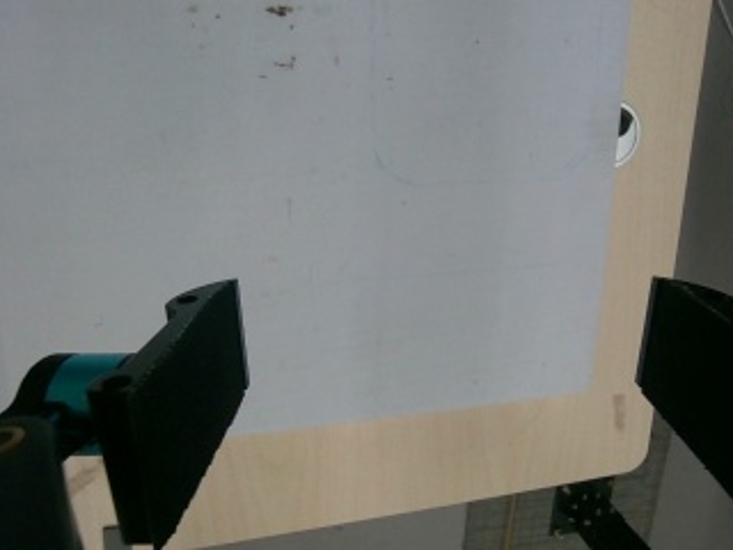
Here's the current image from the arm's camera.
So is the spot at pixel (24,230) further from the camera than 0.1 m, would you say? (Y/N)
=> Y
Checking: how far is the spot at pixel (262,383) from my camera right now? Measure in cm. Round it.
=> 41 cm
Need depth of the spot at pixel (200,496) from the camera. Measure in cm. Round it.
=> 44 cm
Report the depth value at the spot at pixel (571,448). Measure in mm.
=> 508 mm
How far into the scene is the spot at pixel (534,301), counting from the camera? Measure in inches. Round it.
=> 17 in
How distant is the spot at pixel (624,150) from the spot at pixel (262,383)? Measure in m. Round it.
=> 0.37 m
